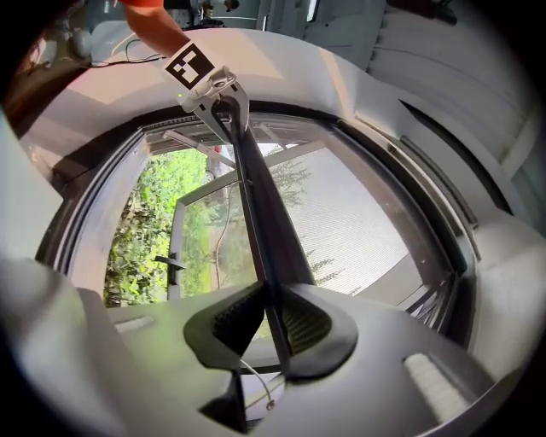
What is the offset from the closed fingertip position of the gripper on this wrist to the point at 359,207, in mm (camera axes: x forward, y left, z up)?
(266, -289, 88)

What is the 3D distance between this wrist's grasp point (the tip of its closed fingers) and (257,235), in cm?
4.1

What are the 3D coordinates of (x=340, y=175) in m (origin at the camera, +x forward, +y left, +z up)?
(0.444, -0.259, 0.164)

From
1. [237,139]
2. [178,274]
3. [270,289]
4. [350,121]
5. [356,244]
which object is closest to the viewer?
[270,289]

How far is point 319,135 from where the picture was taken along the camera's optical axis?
0.480 meters

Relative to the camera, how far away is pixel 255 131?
0.422m

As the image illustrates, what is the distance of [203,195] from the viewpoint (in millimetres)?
564

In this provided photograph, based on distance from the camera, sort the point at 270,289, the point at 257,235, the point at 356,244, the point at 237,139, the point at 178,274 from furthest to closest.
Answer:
the point at 178,274, the point at 356,244, the point at 237,139, the point at 257,235, the point at 270,289

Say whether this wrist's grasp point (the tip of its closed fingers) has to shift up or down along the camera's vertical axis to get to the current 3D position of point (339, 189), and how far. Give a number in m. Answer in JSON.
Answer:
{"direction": "up", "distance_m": 0.154}

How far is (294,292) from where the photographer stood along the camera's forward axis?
8.0cm

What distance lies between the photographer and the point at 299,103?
38.2 centimetres

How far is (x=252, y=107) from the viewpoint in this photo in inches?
13.56

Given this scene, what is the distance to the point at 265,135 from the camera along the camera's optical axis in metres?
0.447

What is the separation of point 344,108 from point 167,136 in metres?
0.702

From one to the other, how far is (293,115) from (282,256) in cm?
49.2

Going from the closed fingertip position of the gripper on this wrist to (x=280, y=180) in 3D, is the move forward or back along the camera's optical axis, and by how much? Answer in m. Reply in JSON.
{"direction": "forward", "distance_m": 0.388}

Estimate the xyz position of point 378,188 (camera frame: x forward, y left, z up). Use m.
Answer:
(0.349, -0.347, 0.100)

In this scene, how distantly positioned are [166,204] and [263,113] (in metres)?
0.665

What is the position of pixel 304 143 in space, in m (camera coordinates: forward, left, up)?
(0.505, -0.136, 0.325)

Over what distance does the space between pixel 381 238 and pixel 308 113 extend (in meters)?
0.504

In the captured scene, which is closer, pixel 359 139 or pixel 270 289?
pixel 270 289

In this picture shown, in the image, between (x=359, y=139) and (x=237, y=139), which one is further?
(x=359, y=139)

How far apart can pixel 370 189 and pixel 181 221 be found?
0.774 metres

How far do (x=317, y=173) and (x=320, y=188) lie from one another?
7.3 centimetres

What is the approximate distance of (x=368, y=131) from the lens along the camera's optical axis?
1.323 ft

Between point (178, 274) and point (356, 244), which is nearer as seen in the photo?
point (356, 244)

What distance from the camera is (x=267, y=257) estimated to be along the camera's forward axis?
0.373ft
